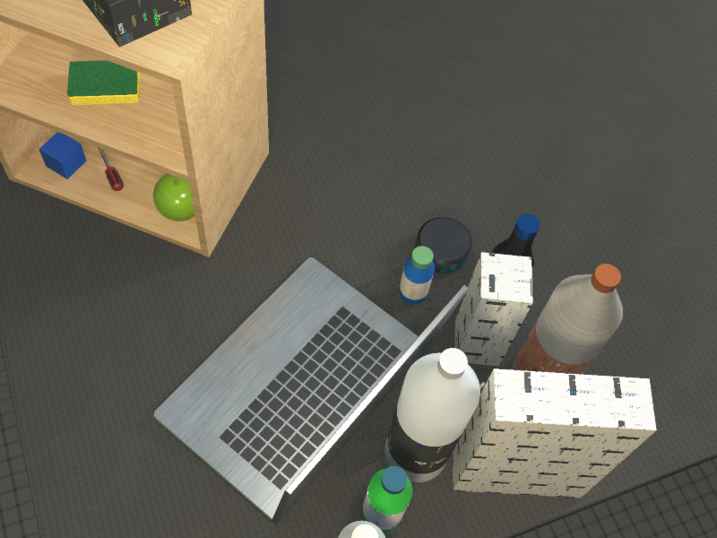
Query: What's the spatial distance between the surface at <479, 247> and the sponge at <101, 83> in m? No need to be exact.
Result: 0.61 m
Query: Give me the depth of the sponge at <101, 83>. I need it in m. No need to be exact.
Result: 1.18 m
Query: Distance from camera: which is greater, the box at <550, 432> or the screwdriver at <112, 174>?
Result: the screwdriver
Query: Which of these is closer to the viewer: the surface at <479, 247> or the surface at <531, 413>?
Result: the surface at <531, 413>
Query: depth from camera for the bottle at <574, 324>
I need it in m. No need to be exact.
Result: 1.03 m
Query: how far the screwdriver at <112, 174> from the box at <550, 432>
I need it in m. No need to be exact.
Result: 0.78 m
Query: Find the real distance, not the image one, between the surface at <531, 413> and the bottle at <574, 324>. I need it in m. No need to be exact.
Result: 0.15 m
